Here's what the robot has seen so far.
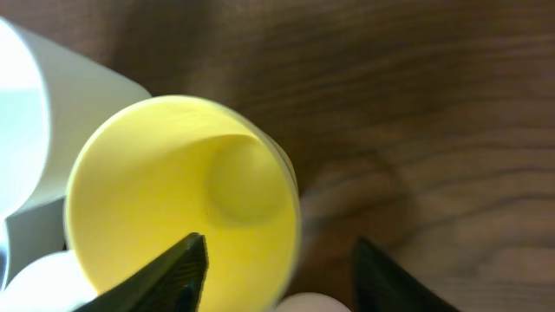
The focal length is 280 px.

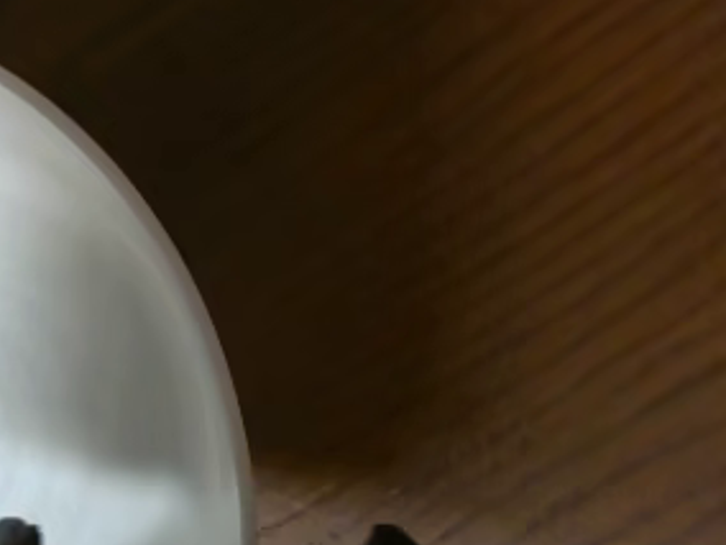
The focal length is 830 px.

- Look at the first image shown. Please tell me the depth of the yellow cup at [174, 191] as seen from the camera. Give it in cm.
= 14.1
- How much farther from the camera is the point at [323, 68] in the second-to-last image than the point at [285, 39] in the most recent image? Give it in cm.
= 2.7
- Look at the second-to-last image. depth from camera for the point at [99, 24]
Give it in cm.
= 18.2
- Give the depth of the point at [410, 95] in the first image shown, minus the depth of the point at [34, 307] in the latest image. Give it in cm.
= 2.1
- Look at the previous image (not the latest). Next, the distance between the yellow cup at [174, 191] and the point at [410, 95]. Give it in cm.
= 13.4
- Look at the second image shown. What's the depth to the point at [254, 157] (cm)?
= 13.1
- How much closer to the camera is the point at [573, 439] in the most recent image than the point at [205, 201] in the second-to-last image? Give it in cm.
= 3.1
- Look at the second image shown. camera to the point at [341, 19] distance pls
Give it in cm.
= 13.2
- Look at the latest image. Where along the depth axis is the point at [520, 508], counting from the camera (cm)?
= 13.2
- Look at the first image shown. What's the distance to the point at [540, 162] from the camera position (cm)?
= 14.2
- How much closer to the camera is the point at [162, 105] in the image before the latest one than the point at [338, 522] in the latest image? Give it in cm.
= 4.1
